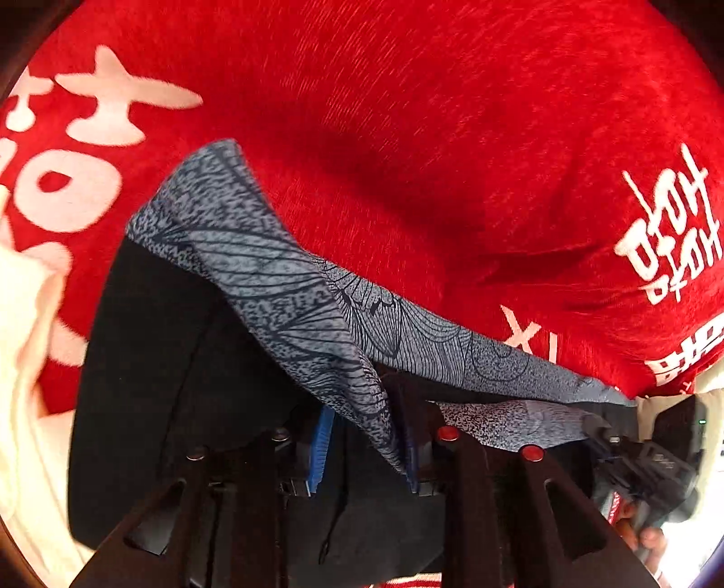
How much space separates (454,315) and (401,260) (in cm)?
6.4

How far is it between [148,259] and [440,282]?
0.19 metres

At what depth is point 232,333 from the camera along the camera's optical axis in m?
0.13

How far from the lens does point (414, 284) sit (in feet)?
0.63

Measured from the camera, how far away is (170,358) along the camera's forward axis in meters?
0.11

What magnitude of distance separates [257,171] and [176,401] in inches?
5.24

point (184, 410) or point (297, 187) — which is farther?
point (297, 187)

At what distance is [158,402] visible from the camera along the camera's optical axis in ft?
0.34

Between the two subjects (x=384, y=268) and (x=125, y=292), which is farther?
(x=384, y=268)

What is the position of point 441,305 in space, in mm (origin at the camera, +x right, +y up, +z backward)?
(58, 2, -205)

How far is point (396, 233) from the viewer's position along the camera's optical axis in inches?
6.79

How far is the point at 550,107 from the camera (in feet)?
0.26

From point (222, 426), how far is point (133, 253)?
4.10 inches

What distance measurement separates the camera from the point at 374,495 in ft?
0.43

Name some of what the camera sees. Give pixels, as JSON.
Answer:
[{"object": "red blanket", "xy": [430, 135]}, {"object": "pants", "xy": [253, 253]}]

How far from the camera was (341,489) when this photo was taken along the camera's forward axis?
0.12 metres

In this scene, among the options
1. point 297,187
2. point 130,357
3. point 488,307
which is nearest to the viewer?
point 130,357

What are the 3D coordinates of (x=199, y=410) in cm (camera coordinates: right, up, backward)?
(-8.1, -5.0, -11.3)
